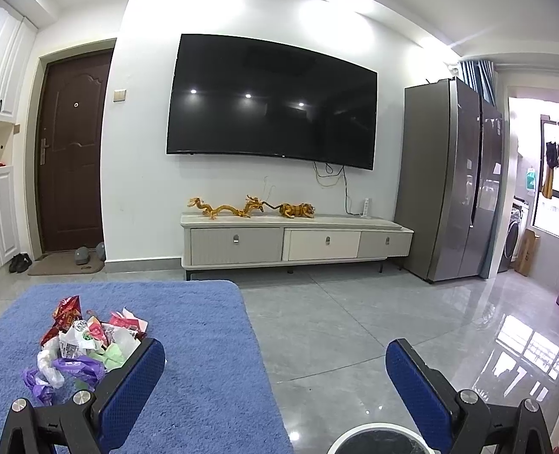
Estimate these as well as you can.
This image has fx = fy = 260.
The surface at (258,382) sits 31 cm from the camera.
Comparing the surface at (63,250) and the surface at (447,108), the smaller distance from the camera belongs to the surface at (447,108).
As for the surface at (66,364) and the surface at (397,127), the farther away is the surface at (397,127).
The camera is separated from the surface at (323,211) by 208 cm.
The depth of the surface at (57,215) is 186 cm.
